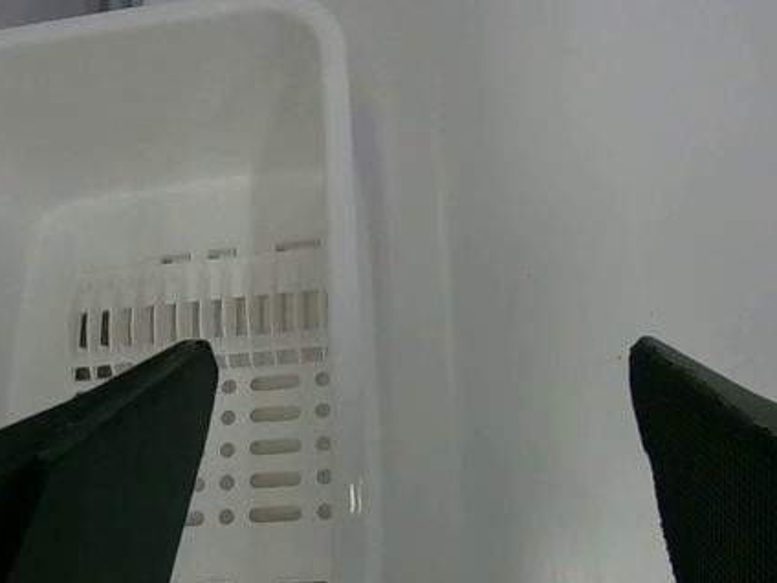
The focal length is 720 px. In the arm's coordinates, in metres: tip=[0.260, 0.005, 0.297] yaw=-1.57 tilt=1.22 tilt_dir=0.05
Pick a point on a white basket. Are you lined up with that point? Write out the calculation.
White basket: pixel (57, 200)
Going straight down, the gripper lands at: (487, 465)
Gap right in the image ≈ -0.275 m
Gap up in the image ≈ 0.166 m
Image right, in the arm's axes = (cos(yaw), sin(yaw)) = (cos(-1.57), sin(-1.57)) = (0.001, -1.000)
Image up, in the arm's axes = (-sin(yaw), cos(yaw)) = (1.000, 0.001)
Move = gap right * image right + gap up * image up = -0.275 * (0.001, -1.000) + 0.166 * (1.000, 0.001) = (0.166, 0.275) m
Goal = tip + move = (0.260, 0.005) + (0.166, 0.275) = (0.426, 0.280) m
Length of the move = sqrt(0.166^2 + 0.275^2) = 0.321 m
Lined up (within 0.02 m)? 0.321 >= 0.02, so no
